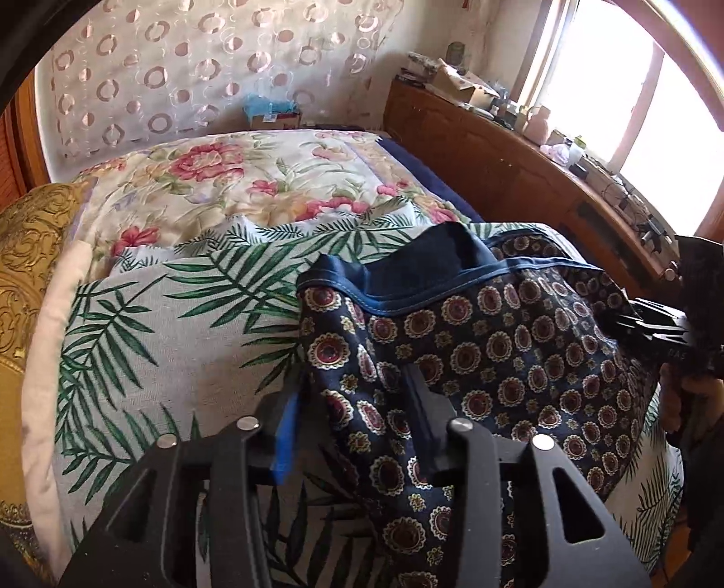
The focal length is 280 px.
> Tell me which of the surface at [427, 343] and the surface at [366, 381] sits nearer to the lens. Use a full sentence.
Looking at the surface at [427, 343] and the surface at [366, 381], the camera sits closer to the surface at [366, 381].
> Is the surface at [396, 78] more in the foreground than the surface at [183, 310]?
nope
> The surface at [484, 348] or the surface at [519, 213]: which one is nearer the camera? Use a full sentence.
The surface at [484, 348] and the surface at [519, 213] differ in depth, and the closer of them is the surface at [484, 348].
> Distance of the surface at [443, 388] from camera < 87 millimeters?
nope
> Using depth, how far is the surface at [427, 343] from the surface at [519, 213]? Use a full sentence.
The estimated distance from the surface at [519, 213] to the surface at [427, 343] is 1304 millimeters.
